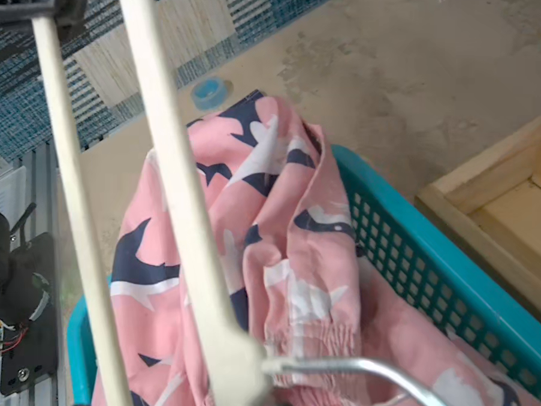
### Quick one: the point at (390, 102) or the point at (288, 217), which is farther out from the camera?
point at (390, 102)

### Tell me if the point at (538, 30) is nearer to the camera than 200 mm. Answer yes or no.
No

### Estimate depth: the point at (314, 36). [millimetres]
610

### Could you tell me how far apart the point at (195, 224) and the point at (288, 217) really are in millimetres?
136

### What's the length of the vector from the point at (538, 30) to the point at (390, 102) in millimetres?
159

